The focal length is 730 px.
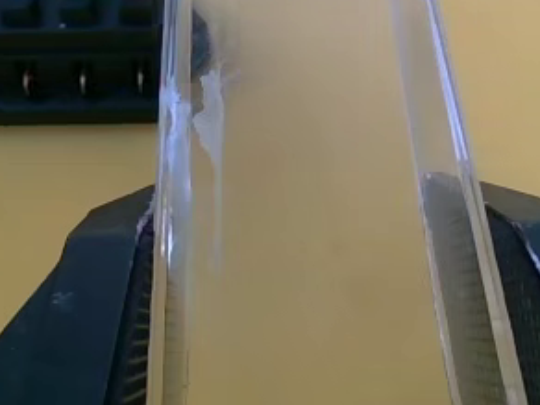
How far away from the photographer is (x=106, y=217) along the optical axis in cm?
8.1

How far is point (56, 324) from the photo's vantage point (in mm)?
67

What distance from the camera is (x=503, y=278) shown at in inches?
3.16

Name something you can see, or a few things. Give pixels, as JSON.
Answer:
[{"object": "clear cover", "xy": [306, 180]}]

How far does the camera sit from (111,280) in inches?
2.78

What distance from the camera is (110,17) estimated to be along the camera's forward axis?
0.592ft

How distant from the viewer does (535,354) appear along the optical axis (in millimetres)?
72

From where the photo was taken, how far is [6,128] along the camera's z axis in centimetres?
19.5
